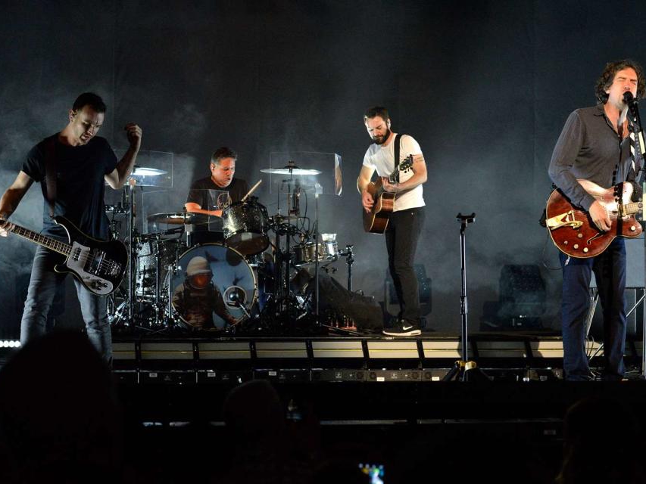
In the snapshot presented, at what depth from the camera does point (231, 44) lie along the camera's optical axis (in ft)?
37.3

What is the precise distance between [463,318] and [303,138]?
5821 mm

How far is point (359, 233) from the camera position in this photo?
11.8 m

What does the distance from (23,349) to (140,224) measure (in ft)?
33.8

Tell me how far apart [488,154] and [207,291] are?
17.4ft

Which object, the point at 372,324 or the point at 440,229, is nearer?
the point at 372,324

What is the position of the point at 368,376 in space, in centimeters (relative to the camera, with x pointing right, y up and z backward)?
(44, -131, -726)

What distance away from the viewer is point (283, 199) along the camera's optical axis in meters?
11.5

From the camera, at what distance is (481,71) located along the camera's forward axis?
1158 centimetres

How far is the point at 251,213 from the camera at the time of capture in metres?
8.94

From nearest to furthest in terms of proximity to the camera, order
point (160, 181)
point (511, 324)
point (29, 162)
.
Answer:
point (29, 162), point (160, 181), point (511, 324)

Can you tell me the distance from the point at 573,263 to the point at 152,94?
7612mm

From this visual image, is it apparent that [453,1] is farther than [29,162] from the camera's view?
Yes

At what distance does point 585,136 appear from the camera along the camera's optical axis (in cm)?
553

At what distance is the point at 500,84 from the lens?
1156cm

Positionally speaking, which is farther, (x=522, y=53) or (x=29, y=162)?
(x=522, y=53)

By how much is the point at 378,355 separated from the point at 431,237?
178 inches

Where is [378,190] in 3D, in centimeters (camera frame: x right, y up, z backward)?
(59, 55, -790)

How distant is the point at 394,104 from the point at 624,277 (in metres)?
6.60

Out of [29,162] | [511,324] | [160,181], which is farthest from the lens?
[511,324]

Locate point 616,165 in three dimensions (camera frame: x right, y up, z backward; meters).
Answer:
(2.19, 0.57, -5.56)

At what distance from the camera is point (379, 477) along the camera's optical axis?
2.10m

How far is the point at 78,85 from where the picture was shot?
10.9 meters
